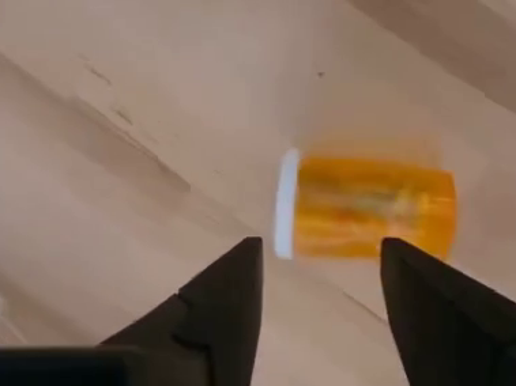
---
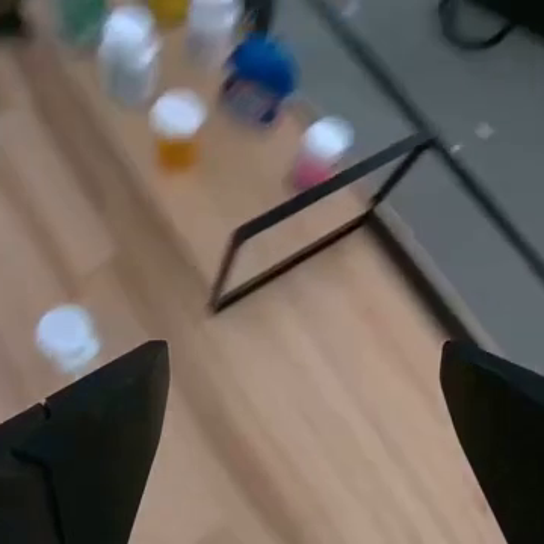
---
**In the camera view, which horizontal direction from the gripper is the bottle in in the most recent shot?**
left

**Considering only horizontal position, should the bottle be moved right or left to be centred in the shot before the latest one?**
left

